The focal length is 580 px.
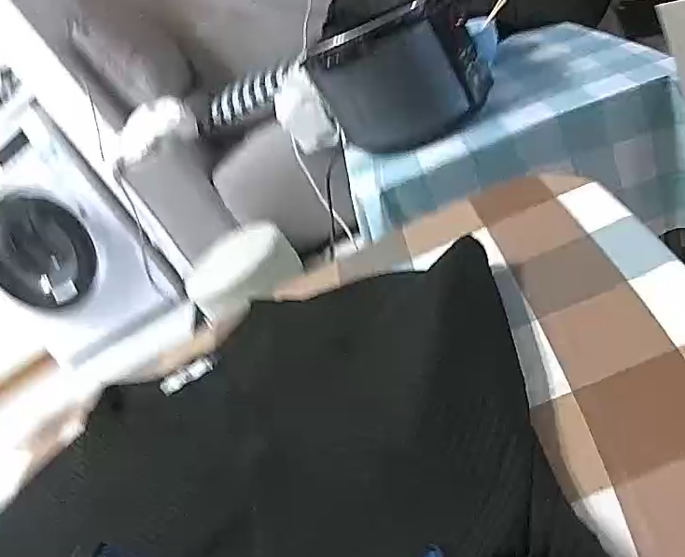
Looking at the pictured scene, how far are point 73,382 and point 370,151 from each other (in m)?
1.886

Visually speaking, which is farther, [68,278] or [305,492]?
[68,278]

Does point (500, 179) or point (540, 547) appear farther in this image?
point (500, 179)

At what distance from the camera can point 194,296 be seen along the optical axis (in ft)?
5.236

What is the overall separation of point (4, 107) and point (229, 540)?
228.2cm

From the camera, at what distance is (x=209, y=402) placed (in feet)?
1.438

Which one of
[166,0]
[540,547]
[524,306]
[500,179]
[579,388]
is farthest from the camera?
[166,0]

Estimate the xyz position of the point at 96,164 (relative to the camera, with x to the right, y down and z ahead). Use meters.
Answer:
(-0.946, -0.492, 2.108)

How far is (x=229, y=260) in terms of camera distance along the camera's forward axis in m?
1.690

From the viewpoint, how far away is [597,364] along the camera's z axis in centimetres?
30.4

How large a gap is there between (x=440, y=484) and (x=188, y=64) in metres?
2.769

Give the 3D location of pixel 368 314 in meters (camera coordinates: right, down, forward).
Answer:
(0.019, 0.027, 0.437)

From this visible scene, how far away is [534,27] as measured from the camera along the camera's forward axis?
5.058 ft

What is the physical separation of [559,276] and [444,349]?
0.112 m

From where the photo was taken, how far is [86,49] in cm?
200.6

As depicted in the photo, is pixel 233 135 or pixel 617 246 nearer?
pixel 617 246

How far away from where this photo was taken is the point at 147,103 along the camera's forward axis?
216.3 centimetres

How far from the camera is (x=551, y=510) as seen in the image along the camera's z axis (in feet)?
0.767

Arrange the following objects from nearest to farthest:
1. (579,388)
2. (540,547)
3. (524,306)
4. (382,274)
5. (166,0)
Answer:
(540,547), (579,388), (524,306), (382,274), (166,0)

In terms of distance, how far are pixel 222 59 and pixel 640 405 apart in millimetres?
2781

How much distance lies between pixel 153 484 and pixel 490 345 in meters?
0.260

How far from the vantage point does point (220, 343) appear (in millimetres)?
523

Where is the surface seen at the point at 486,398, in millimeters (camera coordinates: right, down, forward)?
(80, 63, 303)
